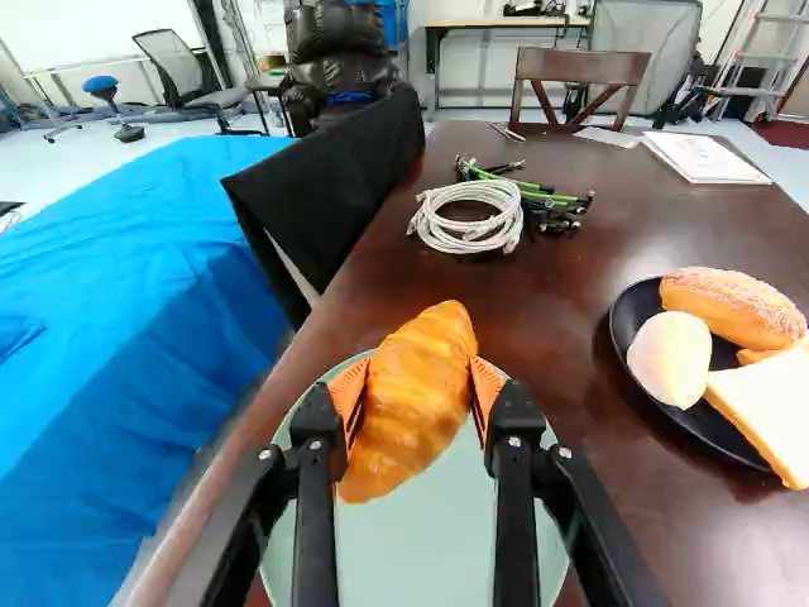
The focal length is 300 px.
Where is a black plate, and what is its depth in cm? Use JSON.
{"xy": [628, 310], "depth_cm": 38.2}
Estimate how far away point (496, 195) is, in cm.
55.0
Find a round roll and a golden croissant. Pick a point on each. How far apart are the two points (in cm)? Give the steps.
Round roll: pixel (669, 361), depth ≈ 28.0 cm
Golden croissant: pixel (411, 397), depth ≈ 15.4 cm
Gap in the image plane ≈ 24.0 cm
Depth gap = 28.0 - 15.4 = 12.6 cm
Distance = √(gap in the image plane² + depth gap²) = √(24.0² + 12.6²) = 27.1 cm
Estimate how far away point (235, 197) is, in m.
0.43
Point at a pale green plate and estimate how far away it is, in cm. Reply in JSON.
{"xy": [416, 544], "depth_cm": 22.8}
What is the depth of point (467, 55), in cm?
318.4
